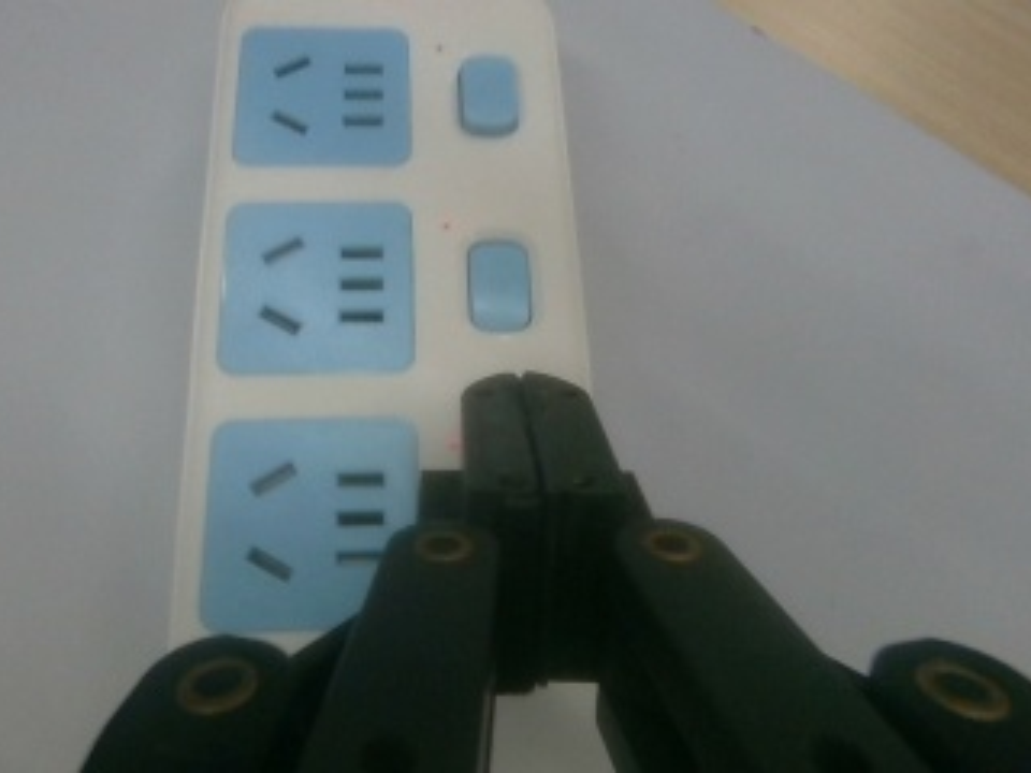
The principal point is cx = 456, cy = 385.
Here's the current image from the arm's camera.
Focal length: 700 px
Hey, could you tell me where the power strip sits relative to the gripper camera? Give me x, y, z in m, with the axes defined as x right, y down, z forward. (-0.013, -0.020, 0.129)
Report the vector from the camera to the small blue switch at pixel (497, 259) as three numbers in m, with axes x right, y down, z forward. (0.008, -0.024, 0.132)
